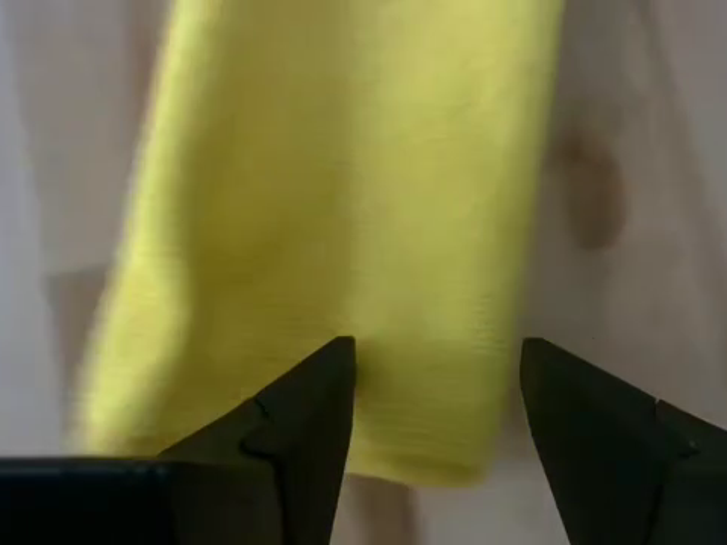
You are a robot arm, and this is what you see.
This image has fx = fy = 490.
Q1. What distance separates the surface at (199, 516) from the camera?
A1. It's roughly 4.0 cm from the lens.

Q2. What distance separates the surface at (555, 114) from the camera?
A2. It's roughly 13.0 cm from the lens.

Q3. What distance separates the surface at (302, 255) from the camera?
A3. It's roughly 12.2 cm from the lens.

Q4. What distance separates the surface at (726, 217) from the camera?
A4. It's roughly 12.4 cm from the lens.

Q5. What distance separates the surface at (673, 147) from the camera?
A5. It's roughly 12.7 cm from the lens.

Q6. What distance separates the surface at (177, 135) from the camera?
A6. It's roughly 11.4 cm from the lens.

